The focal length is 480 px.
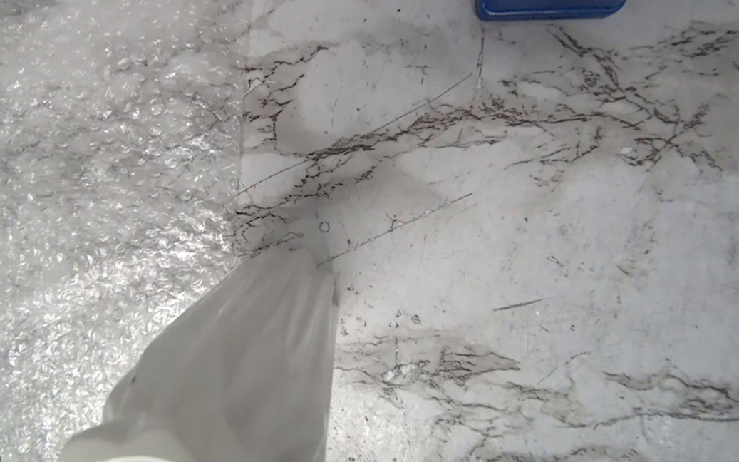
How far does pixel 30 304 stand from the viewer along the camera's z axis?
0.25m

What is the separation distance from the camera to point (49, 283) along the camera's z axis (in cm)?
25.3

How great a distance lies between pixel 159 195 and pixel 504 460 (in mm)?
230

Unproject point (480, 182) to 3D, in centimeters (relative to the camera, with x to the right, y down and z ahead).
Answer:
(5.3, -2.3, 25.8)

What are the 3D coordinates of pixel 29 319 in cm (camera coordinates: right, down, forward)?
(-20.5, 5.0, 25.4)

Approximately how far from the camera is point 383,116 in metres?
0.25

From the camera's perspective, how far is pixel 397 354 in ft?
0.87

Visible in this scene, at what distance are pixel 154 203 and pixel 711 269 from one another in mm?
282

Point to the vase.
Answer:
(236, 378)

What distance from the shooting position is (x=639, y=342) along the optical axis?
0.881ft

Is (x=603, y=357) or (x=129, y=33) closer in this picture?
(x=129, y=33)

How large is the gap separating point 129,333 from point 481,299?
0.20 meters

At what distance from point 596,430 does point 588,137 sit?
0.453ft

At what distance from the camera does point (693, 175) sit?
26.2 centimetres

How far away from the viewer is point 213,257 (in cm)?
25.5

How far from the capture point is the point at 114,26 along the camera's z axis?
0.24 meters
